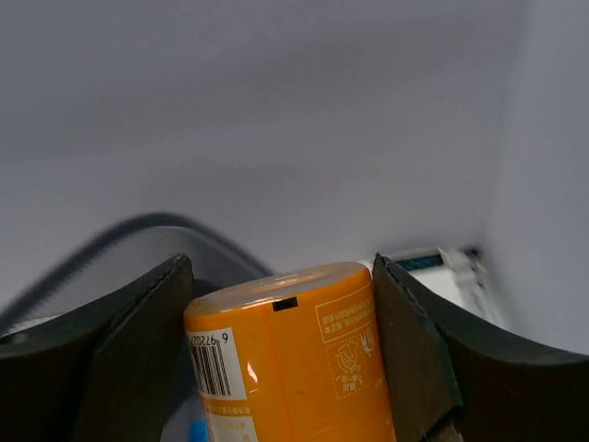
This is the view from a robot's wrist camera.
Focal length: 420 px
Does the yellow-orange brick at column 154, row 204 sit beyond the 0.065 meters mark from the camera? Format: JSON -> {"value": null}
